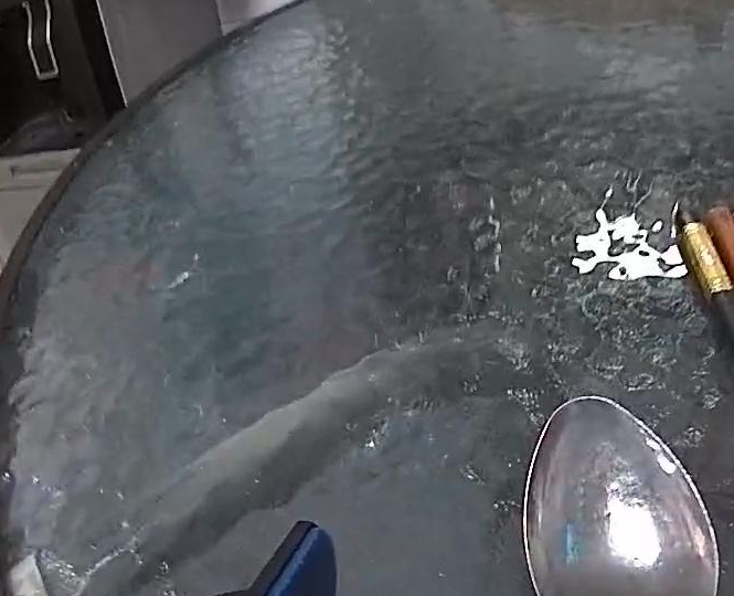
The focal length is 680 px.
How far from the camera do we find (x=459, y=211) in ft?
0.773

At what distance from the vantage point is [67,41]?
726mm

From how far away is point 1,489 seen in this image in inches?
7.30

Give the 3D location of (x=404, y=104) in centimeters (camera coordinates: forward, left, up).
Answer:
(31.6, -1.5, 9.2)

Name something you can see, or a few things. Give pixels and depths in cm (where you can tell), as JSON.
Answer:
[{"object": "round glass table", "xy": [355, 221]}, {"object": "steel spoon", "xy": [620, 563], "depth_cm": 10.9}]

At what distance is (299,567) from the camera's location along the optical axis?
0.100m

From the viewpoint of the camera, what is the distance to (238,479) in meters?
0.168

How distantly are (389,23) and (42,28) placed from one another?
0.549 metres

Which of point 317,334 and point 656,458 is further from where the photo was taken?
point 317,334

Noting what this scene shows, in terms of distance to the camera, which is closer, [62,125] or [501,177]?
[501,177]

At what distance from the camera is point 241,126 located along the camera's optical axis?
1.101ft

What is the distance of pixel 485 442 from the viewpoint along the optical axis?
6.28 inches

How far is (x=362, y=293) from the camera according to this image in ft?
0.700

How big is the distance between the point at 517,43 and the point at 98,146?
0.245m

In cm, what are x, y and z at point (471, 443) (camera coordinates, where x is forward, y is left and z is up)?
(16.0, -2.5, -3.5)

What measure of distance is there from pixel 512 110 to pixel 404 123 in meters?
0.049

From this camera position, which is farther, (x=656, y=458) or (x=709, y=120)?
(x=709, y=120)

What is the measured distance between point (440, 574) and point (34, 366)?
168 mm
